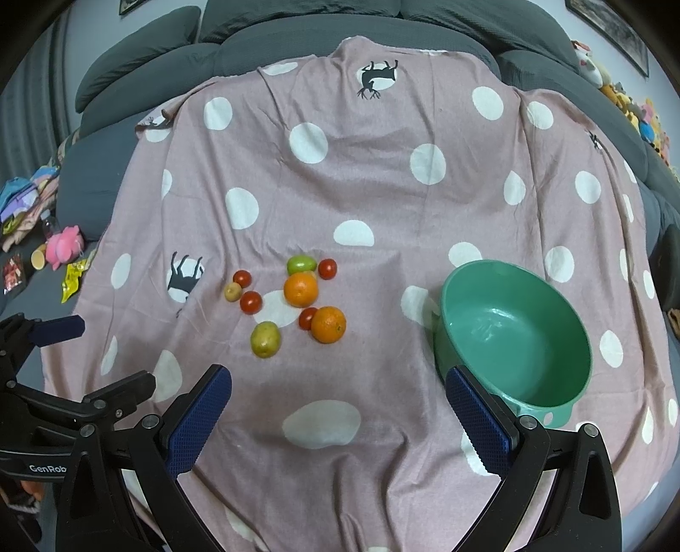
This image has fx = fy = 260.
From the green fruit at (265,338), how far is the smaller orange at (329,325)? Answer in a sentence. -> It's about 7.1 centimetres.
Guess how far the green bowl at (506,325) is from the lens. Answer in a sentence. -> It's roughly 30.9 centimetres from the lens.
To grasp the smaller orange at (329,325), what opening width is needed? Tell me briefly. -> Just about 3.9 centimetres.
